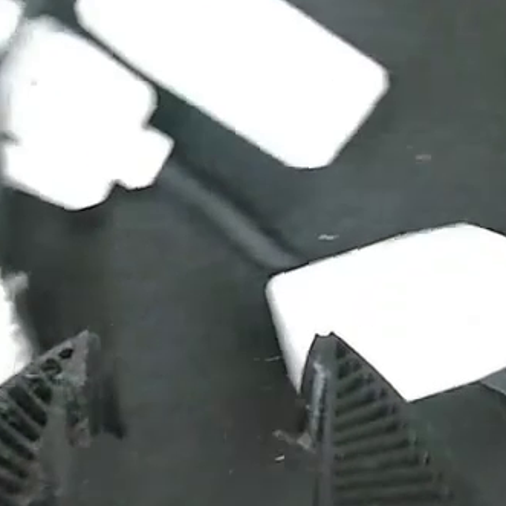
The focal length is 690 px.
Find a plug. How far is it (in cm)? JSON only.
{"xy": [71, 115], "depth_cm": 13.3}
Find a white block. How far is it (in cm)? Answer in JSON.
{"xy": [408, 308], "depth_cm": 14.1}
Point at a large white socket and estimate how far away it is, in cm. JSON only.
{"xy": [230, 40], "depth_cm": 12.3}
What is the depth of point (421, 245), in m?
0.15
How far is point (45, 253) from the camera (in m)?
0.16
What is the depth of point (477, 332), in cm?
14.1
